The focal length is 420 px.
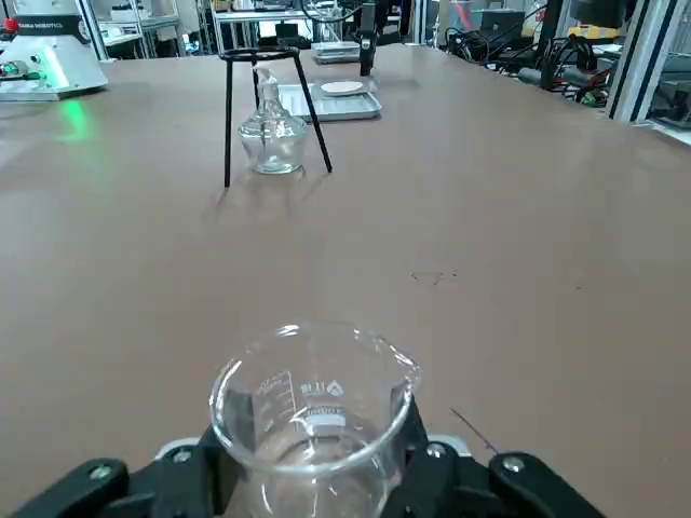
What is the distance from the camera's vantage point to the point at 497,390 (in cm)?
21.2

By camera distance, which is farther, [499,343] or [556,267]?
[556,267]

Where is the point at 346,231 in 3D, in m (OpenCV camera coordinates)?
(-0.001, -0.025, 0.358)

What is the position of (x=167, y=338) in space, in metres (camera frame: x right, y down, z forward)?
(-0.108, 0.047, 0.251)

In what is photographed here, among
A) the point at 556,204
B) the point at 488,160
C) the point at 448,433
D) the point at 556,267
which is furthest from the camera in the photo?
the point at 488,160

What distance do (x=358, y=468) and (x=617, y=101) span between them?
0.675 metres

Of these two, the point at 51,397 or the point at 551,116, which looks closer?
the point at 51,397

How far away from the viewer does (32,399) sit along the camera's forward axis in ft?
0.701

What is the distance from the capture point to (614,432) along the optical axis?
7.47 inches

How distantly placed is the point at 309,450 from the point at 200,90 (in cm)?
95.0

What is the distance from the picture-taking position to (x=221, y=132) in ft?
2.078

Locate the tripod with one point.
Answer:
(228, 124)

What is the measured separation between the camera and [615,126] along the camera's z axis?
0.599 metres

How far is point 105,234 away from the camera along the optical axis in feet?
1.197

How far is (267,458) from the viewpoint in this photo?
0.158 meters

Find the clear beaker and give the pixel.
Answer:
(314,414)

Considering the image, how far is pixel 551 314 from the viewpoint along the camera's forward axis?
26.0 centimetres

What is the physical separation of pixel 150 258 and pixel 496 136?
472 mm

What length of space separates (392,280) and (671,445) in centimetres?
17.2
